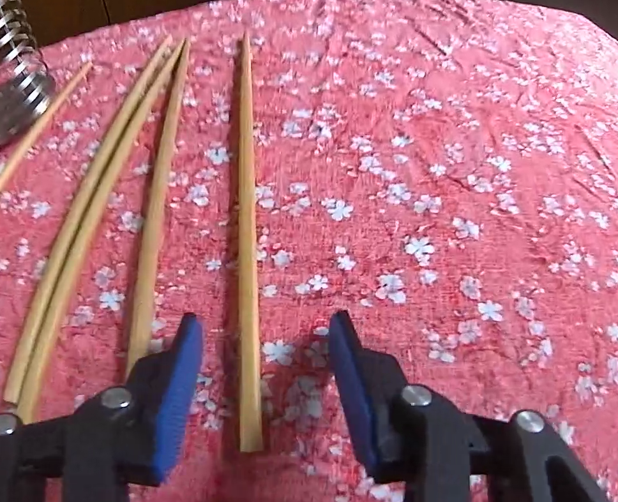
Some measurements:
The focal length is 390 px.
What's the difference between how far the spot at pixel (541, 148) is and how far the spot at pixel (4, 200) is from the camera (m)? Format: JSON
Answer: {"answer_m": 0.030}
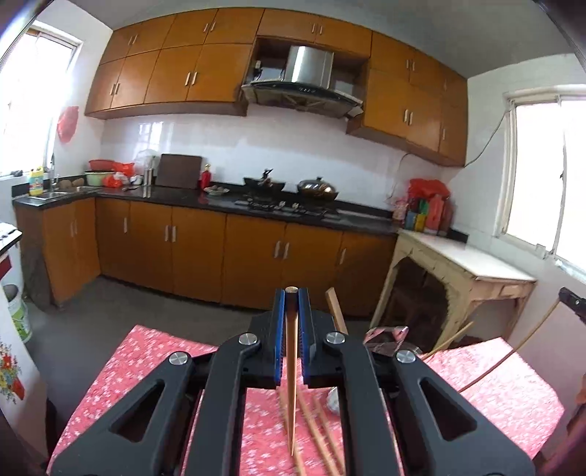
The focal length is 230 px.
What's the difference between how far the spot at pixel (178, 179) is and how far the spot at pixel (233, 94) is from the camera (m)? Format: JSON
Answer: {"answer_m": 0.381}
